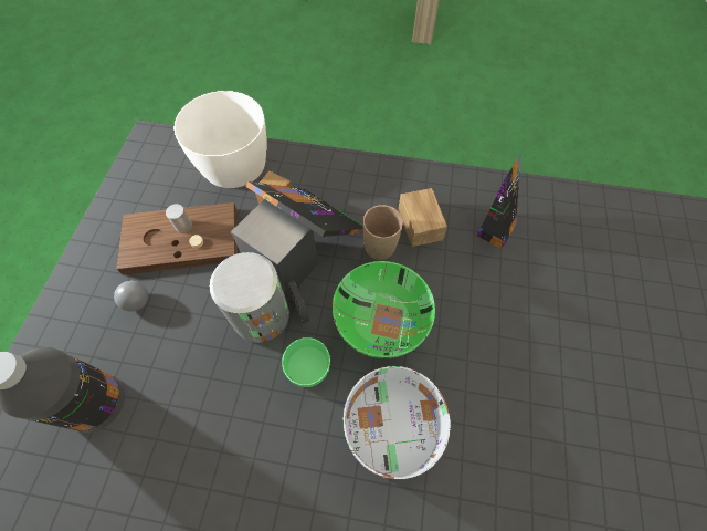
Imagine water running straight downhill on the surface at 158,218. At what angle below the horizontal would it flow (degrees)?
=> 0
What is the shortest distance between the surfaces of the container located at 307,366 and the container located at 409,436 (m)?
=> 0.04
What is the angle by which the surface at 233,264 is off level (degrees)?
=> 1
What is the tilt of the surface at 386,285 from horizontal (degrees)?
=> 42
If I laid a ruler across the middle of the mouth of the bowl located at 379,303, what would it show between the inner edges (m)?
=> 0.12
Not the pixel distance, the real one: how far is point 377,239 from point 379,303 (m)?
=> 0.09
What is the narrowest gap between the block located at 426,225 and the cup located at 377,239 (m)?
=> 0.02
